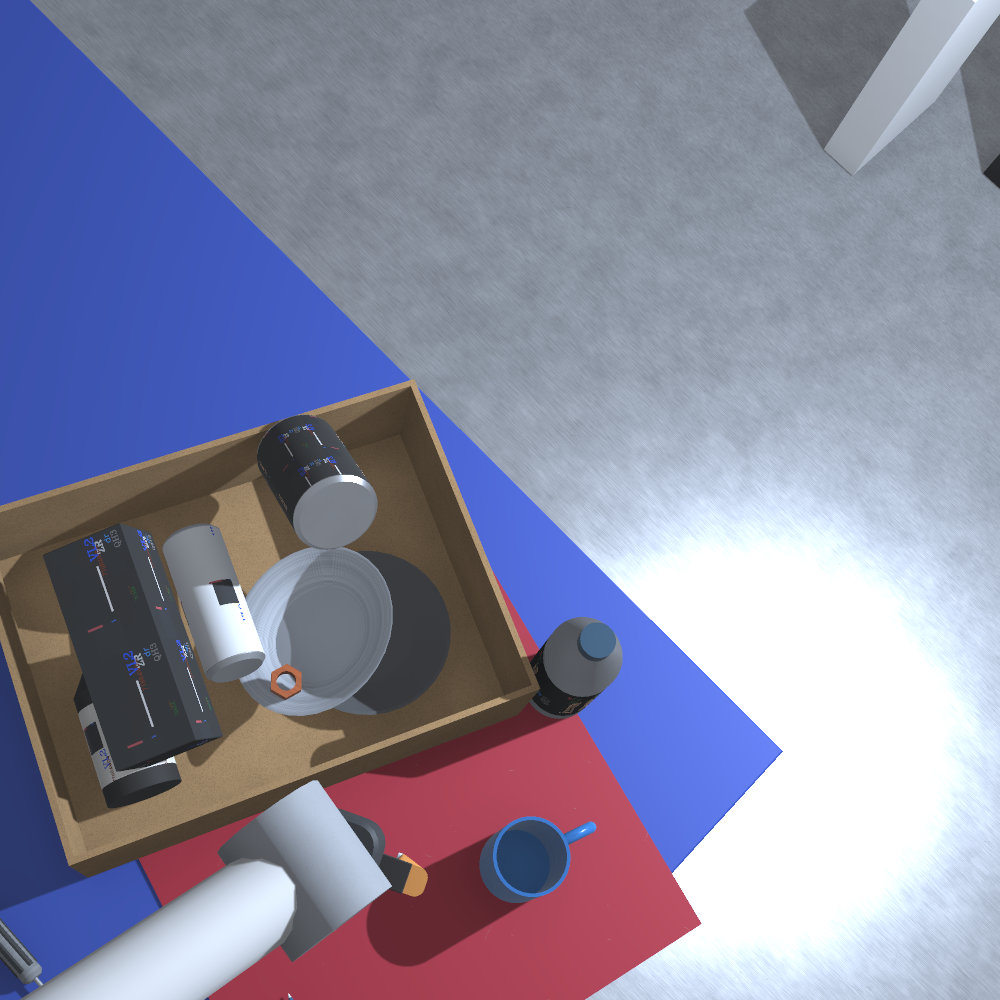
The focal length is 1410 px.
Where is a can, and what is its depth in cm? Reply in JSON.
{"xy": [213, 603], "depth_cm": 120.5}
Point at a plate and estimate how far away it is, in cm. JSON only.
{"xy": [318, 628], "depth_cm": 124.6}
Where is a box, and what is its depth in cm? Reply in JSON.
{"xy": [132, 646], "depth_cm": 111.4}
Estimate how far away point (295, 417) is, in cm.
122.2
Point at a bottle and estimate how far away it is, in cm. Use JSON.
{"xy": [575, 666], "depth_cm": 117.4}
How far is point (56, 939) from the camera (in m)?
1.180
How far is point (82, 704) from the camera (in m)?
1.190
